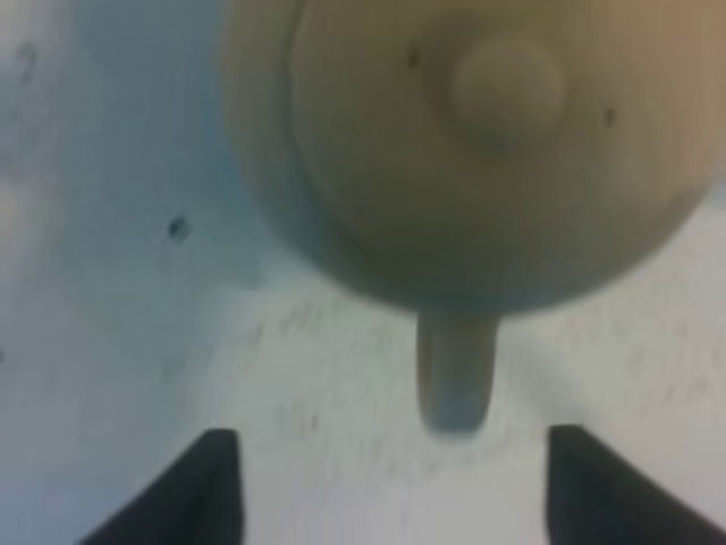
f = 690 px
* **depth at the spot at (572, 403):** 201mm.
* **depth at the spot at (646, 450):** 205mm.
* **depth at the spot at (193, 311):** 199mm.
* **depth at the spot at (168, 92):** 178mm.
